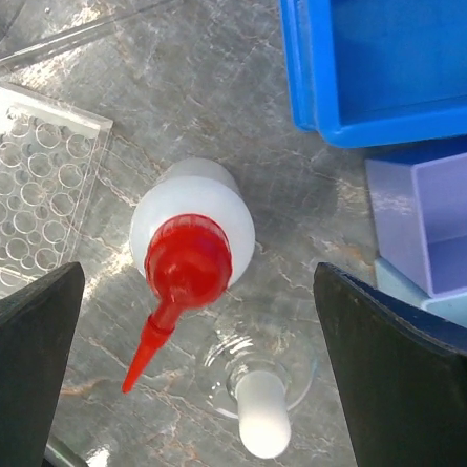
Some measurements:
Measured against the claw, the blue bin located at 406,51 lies right.
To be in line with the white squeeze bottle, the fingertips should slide 0.2 centimeters to the left.
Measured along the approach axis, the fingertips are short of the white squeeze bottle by 1.6 centimeters.
